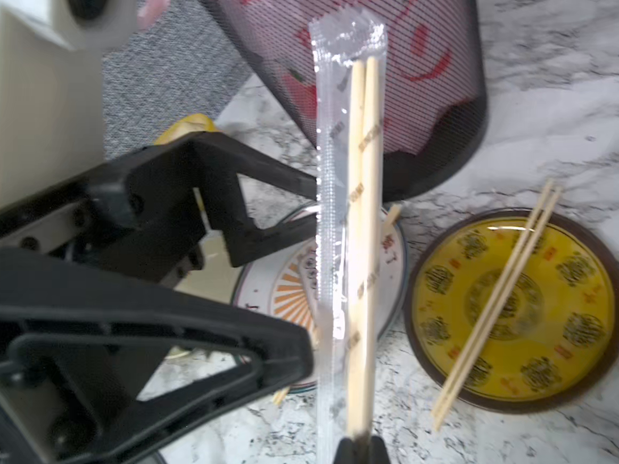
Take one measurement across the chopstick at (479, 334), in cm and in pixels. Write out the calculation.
True size ≈ 20.9 cm
Edge pixels: (433, 427), (553, 190)
Size in the image = √((553 - 433)² + (427 - 190)²) = 266 px
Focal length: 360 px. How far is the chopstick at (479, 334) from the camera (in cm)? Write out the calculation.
Distance from the camera = focal length × true size / size in the image = 360 × 20.9 / 266 = 28.3 cm
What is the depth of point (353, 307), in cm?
10.0
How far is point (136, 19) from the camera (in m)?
0.11
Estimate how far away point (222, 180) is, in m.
0.17
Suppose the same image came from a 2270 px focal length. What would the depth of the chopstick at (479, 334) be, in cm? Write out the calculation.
Distance from the camera = focal length × true size / size in the image = 2270 × 20.9 / 266 = 178.4 cm
